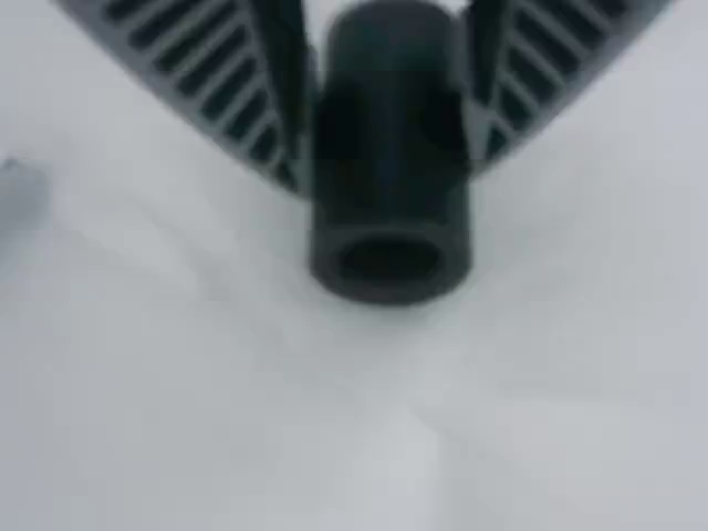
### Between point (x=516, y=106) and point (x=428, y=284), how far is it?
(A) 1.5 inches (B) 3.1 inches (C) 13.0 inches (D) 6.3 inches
A

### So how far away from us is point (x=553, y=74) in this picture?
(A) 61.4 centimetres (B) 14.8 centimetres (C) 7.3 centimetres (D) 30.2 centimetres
C

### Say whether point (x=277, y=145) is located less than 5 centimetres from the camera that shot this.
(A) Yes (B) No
B

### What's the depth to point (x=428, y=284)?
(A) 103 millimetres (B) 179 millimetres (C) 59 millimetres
A

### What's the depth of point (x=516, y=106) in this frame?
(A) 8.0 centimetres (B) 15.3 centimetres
A

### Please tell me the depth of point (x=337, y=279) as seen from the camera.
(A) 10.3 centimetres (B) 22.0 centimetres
A

